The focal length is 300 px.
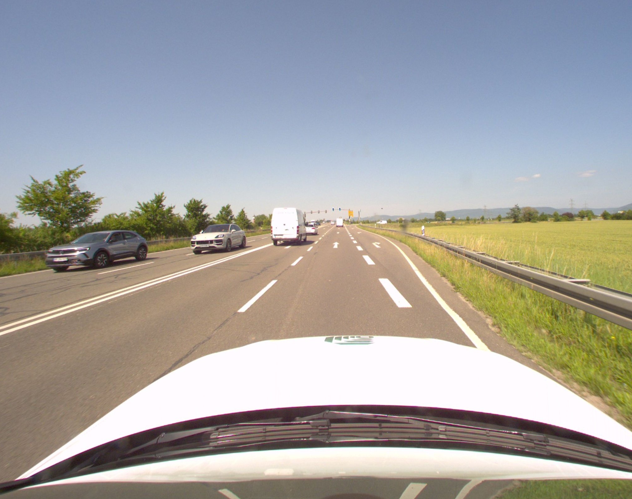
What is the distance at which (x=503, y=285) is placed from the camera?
5.53 m

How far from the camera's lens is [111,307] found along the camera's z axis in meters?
6.09

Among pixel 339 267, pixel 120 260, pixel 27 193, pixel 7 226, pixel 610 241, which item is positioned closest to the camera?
pixel 339 267

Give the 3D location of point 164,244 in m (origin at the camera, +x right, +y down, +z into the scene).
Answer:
(-11.23, -0.50, 24.01)

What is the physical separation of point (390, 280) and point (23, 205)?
25844 millimetres

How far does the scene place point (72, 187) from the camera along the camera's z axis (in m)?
22.4

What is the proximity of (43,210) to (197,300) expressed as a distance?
76.9ft

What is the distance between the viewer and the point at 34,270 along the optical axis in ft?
45.9

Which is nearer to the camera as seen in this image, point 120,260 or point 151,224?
point 120,260

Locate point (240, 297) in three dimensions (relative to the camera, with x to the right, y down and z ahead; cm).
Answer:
(-151, 96, 654)

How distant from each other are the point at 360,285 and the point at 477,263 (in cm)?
291

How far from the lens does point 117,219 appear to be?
2743cm

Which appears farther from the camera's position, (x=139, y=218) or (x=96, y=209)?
(x=139, y=218)

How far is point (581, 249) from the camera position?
1905cm

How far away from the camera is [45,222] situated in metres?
21.3

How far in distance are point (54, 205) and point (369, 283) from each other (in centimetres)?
2473

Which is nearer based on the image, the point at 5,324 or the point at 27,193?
the point at 5,324

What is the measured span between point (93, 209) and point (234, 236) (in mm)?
12552

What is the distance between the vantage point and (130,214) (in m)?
29.7

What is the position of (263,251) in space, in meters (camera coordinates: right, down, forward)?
(-2.74, 0.09, 16.76)

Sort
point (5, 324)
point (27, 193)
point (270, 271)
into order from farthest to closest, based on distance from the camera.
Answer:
point (27, 193) → point (270, 271) → point (5, 324)

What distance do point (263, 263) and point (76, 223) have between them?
764 inches

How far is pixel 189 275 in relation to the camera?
9.65 m
